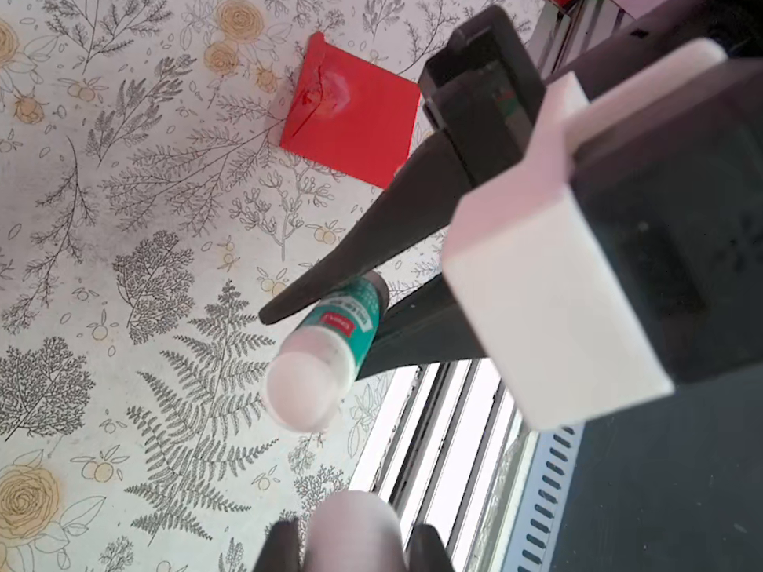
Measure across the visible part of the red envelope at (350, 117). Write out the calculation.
Physical size ≈ 9.3 cm
Edges: (330, 168), (372, 64)
Size in pixels = √((372 - 330)² + (168 - 64)²) = 112 px
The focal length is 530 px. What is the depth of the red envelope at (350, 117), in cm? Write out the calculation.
Depth = focal length · physical size / size in pixels = 530 · 9.3 / 112 = 44.0 cm
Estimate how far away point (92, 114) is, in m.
0.354
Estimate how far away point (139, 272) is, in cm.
33.7
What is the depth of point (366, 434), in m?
0.357
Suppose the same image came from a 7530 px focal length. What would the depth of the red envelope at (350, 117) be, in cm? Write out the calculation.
Depth = focal length · physical size / size in pixels = 7530 · 9.3 / 112 = 625.3 cm
